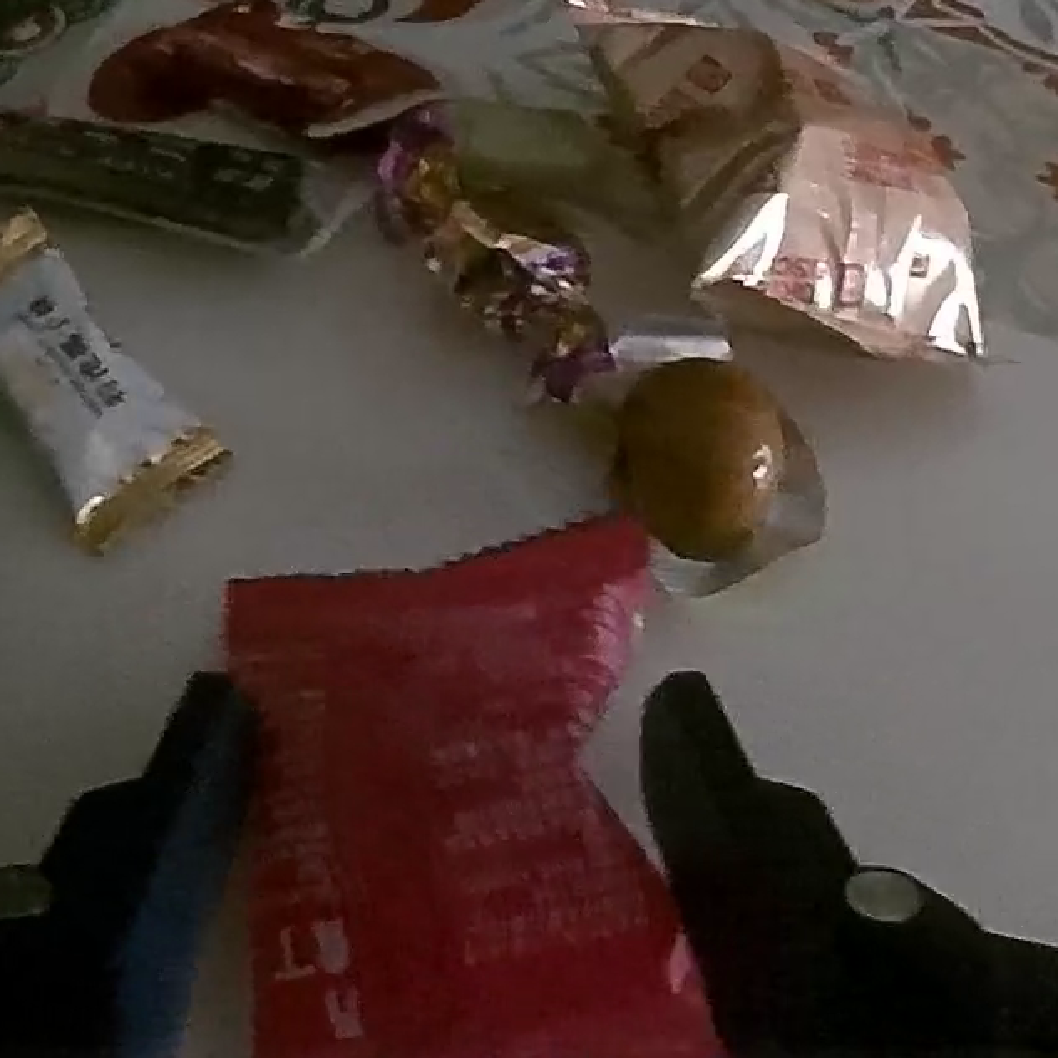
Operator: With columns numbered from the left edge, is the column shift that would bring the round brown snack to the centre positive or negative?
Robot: negative
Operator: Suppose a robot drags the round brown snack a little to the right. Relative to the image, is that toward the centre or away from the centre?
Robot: away from the centre
